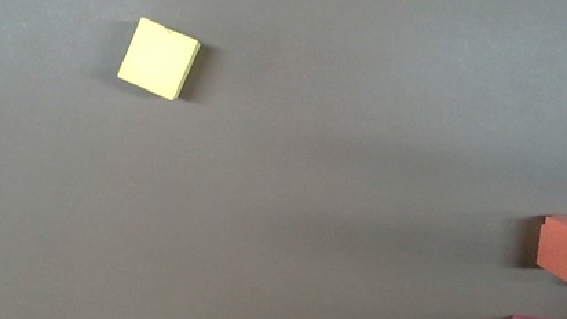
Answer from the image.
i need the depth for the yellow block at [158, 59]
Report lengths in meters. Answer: approx. 0.517 meters
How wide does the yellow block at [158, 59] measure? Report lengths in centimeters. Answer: approx. 6.1 centimeters
